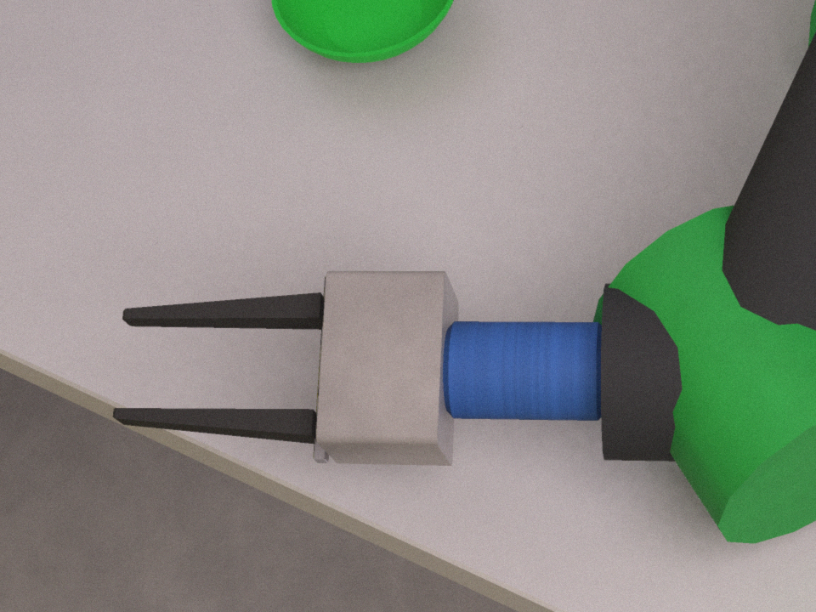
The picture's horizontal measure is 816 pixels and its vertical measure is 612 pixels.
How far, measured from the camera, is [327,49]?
1026 millimetres

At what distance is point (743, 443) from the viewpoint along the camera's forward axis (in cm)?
73.4

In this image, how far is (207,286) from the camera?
96.3cm

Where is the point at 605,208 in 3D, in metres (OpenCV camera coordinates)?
(0.111, -0.055, 0.950)

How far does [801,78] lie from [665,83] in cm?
24.1

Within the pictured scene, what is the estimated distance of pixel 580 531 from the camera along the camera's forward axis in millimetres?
852

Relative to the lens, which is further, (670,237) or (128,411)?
(128,411)

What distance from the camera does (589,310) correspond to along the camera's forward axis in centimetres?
91.8

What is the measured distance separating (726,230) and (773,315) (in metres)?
0.050

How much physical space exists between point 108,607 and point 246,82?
2.483 ft

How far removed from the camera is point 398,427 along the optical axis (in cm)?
78.6

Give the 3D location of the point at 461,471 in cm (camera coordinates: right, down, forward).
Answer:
(2.8, 8.6, 87.9)

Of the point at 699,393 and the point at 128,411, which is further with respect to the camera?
the point at 128,411

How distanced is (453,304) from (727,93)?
9.77 inches

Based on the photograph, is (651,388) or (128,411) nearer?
(651,388)

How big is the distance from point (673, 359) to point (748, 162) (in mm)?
227

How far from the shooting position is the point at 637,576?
83.5 cm

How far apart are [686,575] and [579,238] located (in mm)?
208

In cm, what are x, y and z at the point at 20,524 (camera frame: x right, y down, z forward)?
(-38.8, 21.9, 169.4)

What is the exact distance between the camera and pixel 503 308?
3.039 feet

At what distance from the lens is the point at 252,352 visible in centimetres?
93.6
